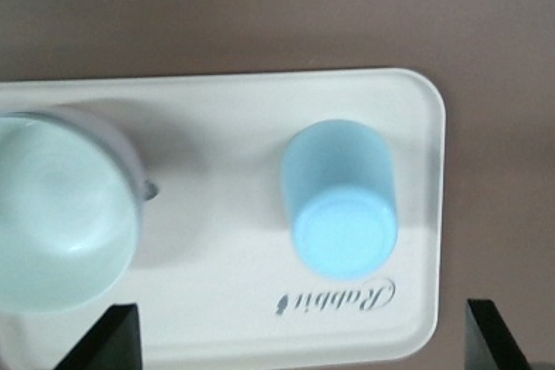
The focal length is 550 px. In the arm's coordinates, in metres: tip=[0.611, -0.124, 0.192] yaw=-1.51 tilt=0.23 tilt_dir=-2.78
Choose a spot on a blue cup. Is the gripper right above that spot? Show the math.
Blue cup: pixel (337, 162)
Where the gripper would land: (301, 107)
Gap right in the image ≈ 0.019 m
Gap up in the image ≈ -0.015 m
Image right, in the arm's axes = (cos(yaw), sin(yaw)) = (cos(-1.51), sin(-1.51)) = (0.061, -0.998)
Image up, in the arm's axes = (-sin(yaw), cos(yaw)) = (0.998, 0.061)
Move = gap right · image right + gap up · image up = 0.019 · (0.061, -0.998) + (-0.015) · (0.998, 0.061) = (-0.014, -0.020) m
Target = tip + move = (0.611, -0.124) + (-0.014, -0.020) = (0.597, -0.144) m
Distance to move = √((-0.014)² + (-0.020)²) = 0.024 m
Lined up (within 0.02 m)? 0.024 ≥ 0.02, so no
